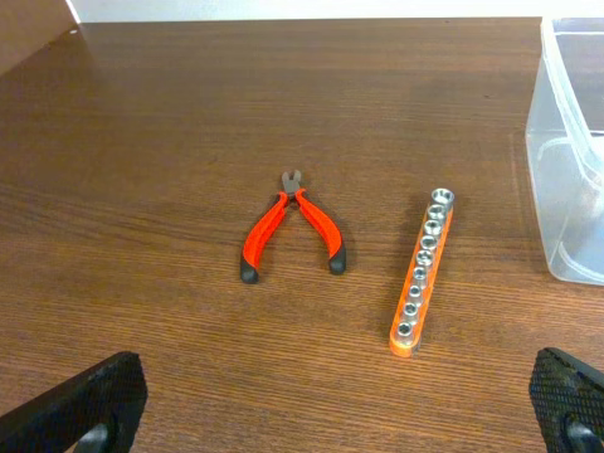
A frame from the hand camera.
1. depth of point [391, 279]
26.4 cm.
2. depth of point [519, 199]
29.3 cm.
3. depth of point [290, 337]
24.8 cm.
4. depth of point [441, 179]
32.1 cm.
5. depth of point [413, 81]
42.8 cm.
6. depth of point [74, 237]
33.9 cm.
